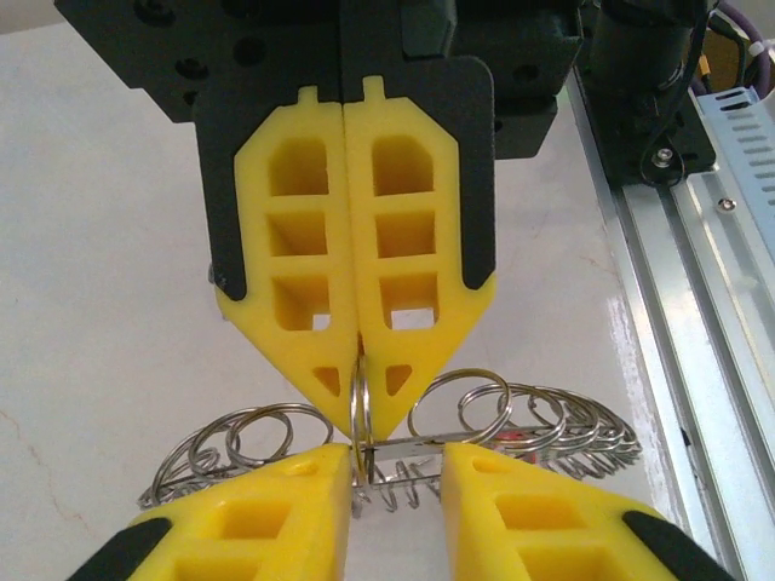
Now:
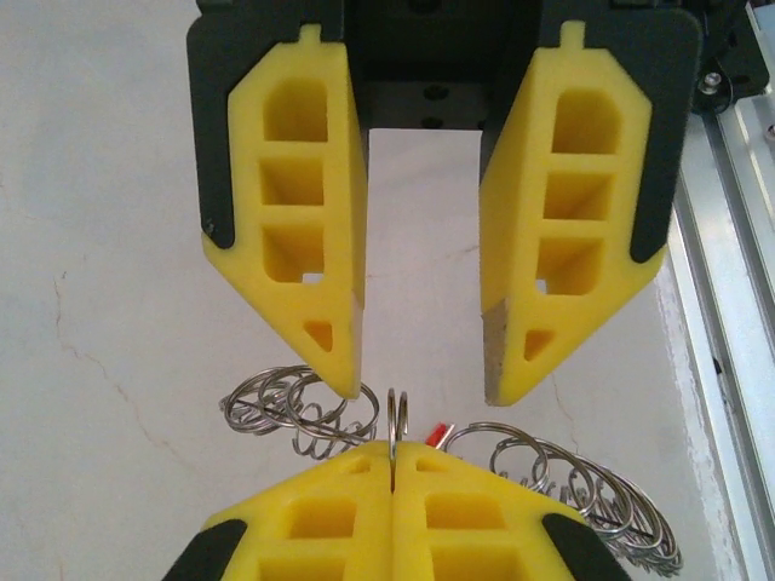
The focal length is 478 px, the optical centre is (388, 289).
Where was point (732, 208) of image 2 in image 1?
[689, 276]
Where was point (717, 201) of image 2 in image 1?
[676, 269]
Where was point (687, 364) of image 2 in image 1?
[654, 433]
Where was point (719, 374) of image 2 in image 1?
[688, 446]
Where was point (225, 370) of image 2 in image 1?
[159, 431]
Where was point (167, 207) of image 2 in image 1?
[116, 253]
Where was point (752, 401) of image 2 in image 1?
[723, 475]
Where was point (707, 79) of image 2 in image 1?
[660, 154]
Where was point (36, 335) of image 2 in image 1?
out of view
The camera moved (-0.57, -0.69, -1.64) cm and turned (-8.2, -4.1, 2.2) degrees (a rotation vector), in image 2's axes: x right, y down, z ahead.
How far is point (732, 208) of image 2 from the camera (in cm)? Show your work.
Same point in image 1: (689, 276)
Lens distortion: small
With the camera's turn undone = (689, 276) rotated by (8.2, 4.1, -2.2) degrees = (743, 191)
Disparity in y = 191 - 208 = -17 px
Pixels from centre = 191 - 289 = -98 px
Depth = (focal length × move down - pixels from centre × move ahead) / disparity = (478 × (-0.69) - (-98) × (-1.64)) / (-17) = (-329.82 - 160.72) / (-17) = -490.54 / (-17) = 28.9 cm
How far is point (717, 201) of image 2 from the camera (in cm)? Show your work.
Same point in image 1: (676, 269)
Lens distortion: small
With the camera's turn undone = (676, 269) rotated by (8.2, 4.1, -2.2) degrees = (728, 184)
Disparity in y = 184 - 201 = -17 px
Pixels from centre = 184 - 289 = -105 px
Depth = (focal length × move down - pixels from centre × move ahead) / disparity = (478 × (-0.69) - (-105) × (-1.64)) / (-17) = (-329.82 - 172.2) / (-17) = -502.02 / (-17) = 29.5 cm
